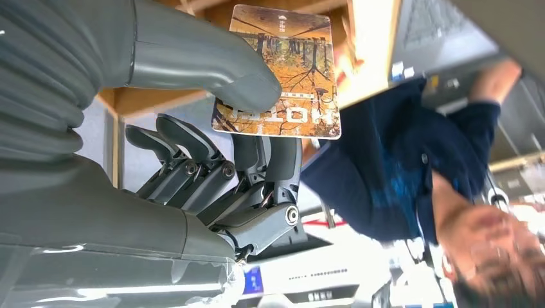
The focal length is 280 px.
<question>Estimate the camera's range to the point at (385,100).
a) 29 in b) 16 in c) 9 in d) 52 in</question>
<answer>a</answer>
<question>What depth does the camera see the point at (346,139) at?
a) 26 in b) 10 in c) 16 in</question>
<answer>a</answer>
<question>What's the distance to the point at (389,227) from the camera position?
a) 24 in b) 16 in</question>
<answer>a</answer>
